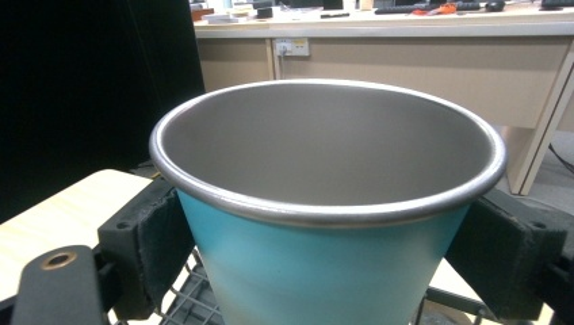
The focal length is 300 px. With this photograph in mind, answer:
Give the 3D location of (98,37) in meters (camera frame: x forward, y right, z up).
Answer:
(1.022, -0.660, 0.438)

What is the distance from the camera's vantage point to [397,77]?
1343 mm

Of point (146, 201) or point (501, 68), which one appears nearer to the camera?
point (146, 201)

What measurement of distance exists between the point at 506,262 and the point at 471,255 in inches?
0.43

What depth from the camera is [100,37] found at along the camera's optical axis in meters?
1.032

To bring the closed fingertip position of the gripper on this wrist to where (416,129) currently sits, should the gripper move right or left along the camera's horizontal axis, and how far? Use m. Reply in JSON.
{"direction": "right", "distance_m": 0.034}

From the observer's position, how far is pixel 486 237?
0.074 meters

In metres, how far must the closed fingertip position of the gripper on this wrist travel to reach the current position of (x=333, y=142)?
0.027

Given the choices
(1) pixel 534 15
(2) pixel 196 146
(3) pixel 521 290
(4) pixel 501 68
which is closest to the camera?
(3) pixel 521 290

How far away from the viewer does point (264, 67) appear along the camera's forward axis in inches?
62.85

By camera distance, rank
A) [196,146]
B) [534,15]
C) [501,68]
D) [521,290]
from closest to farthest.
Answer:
[521,290]
[196,146]
[534,15]
[501,68]

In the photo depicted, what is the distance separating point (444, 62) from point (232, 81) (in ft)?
3.663

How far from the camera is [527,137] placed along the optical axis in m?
1.280

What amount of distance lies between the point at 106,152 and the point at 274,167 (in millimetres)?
1265

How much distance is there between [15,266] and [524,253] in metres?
0.469

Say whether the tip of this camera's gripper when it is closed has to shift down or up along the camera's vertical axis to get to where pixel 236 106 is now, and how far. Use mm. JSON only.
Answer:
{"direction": "up", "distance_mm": 27}

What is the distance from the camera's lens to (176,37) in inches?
43.66

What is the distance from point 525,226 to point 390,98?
5.7cm

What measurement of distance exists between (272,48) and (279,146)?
1.495 metres

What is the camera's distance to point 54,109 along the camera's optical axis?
3.087ft

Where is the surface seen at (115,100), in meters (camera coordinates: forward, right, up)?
(1.147, -0.669, 0.241)

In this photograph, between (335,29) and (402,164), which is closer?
(402,164)

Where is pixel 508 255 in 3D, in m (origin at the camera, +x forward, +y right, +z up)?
(0.068, 0.051, -0.022)

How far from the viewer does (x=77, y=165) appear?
41.95 inches

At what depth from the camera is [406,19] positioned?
47.79 inches

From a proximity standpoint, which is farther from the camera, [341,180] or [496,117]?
[496,117]

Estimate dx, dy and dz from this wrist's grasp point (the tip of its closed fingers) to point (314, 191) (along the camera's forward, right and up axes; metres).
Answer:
(0.030, 0.005, -0.008)
